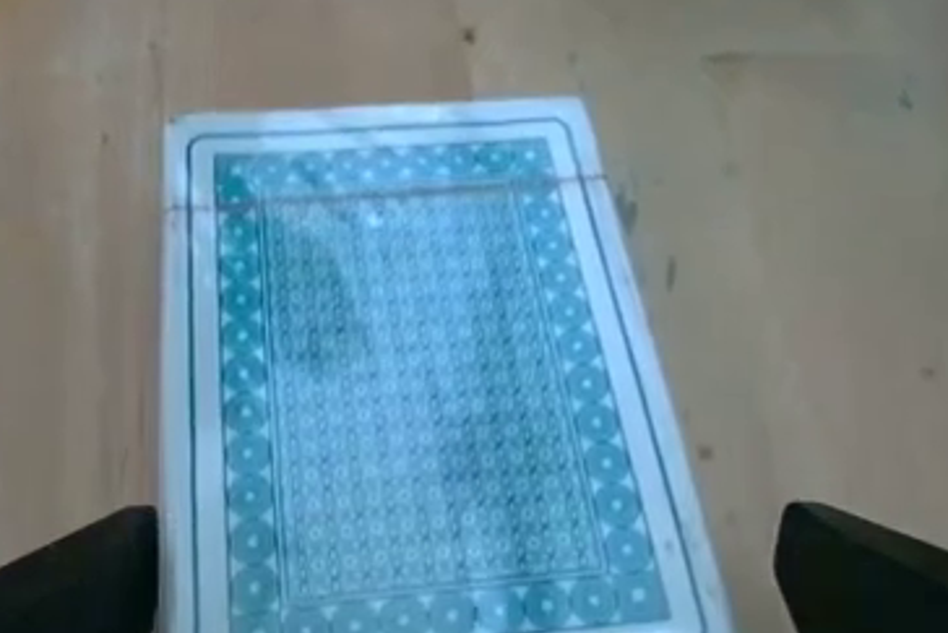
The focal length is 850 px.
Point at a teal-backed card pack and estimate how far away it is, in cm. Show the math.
Location: (423, 389)
Endpoints: (162, 440), (674, 415)
Size in pixels = √((674 - 162)² + (440 - 415)²) = 513 px
True size ≈ 6.5 cm
Distance = focal length × true size / size in pixels = 850 × 6.5 / 513 = 10.8 cm
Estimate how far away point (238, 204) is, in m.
0.121
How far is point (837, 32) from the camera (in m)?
0.173
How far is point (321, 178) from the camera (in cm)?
12.4
